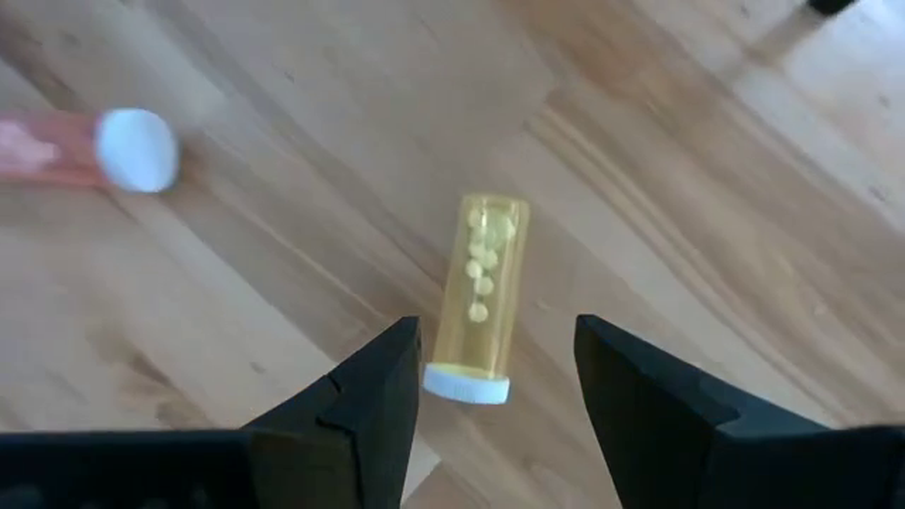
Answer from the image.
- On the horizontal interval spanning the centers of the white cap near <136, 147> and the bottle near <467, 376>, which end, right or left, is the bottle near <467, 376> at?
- right
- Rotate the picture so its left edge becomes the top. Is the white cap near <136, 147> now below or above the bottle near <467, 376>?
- above
